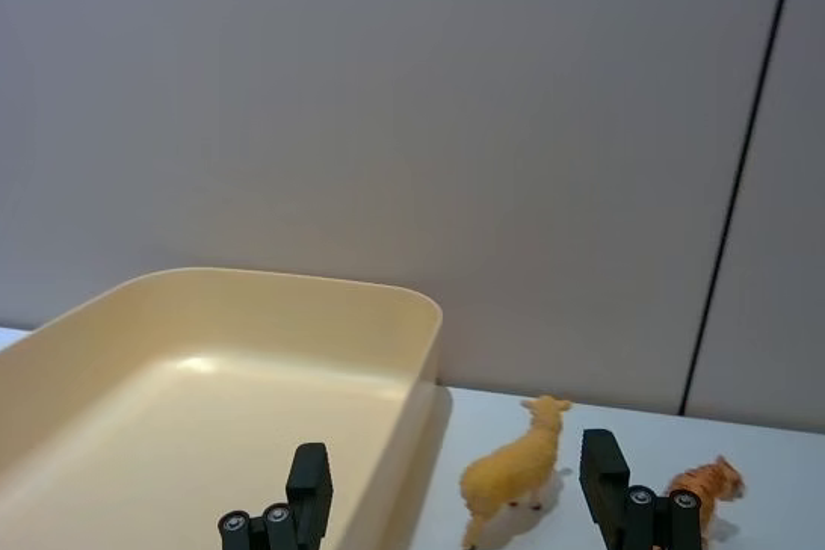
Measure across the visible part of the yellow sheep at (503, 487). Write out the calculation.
Physical span ≈ 8.7 cm
Edges: (464, 533), (563, 419)
Apparent span = √((563 - 464)² + (533 - 419)²) = 151 px
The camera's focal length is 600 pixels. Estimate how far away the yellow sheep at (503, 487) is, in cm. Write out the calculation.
Distance from the camera = focal length × physical span / apparent span = 600 × 8.7 / 151 = 34.6 cm
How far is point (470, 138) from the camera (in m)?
0.400
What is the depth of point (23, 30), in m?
0.415
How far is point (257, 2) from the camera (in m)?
0.384
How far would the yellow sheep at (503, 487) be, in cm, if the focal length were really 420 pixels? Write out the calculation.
Distance from the camera = focal length × physical span / apparent span = 420 × 8.7 / 151 = 24.2 cm
